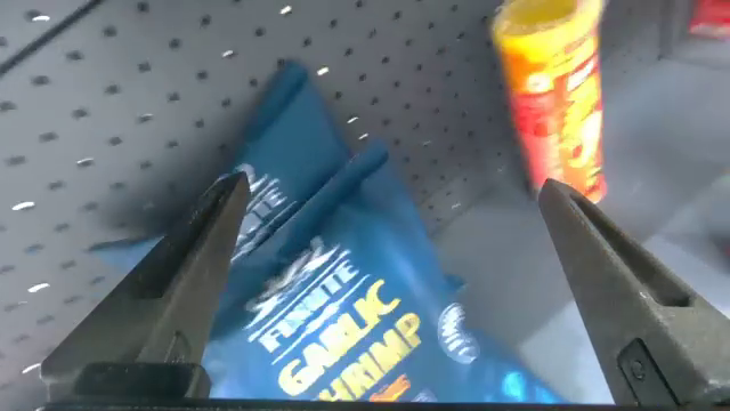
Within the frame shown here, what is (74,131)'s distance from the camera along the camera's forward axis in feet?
0.818

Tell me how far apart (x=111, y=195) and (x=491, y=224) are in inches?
14.62

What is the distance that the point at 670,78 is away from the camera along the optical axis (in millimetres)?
456

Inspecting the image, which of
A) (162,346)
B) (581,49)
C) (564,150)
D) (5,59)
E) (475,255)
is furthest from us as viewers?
(475,255)

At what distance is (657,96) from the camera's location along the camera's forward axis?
446mm

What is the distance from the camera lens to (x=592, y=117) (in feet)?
1.059

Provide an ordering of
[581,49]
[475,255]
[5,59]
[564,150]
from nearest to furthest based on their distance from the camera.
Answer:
[5,59] < [581,49] < [564,150] < [475,255]

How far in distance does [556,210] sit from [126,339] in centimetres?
11.5

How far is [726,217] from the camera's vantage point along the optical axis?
32.9 centimetres

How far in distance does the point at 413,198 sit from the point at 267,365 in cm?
25.0

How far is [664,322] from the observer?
0.073 meters

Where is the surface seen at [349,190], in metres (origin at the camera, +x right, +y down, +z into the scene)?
(-0.010, -0.014, 0.253)

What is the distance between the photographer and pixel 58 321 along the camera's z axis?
1.027ft

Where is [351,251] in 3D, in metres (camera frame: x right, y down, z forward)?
(-0.008, 0.026, 0.235)

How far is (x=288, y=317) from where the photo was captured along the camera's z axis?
0.723 ft

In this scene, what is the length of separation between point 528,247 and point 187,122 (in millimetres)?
342

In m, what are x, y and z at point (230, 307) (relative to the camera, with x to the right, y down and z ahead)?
(-0.081, 0.059, 0.224)

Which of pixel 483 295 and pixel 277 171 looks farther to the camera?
pixel 483 295

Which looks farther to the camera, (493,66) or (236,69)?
(493,66)

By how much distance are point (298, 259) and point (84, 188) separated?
17.5cm

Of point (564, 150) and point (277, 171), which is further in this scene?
point (564, 150)

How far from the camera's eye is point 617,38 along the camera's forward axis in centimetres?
42.8

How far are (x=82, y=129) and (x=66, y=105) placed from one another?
0.017 m
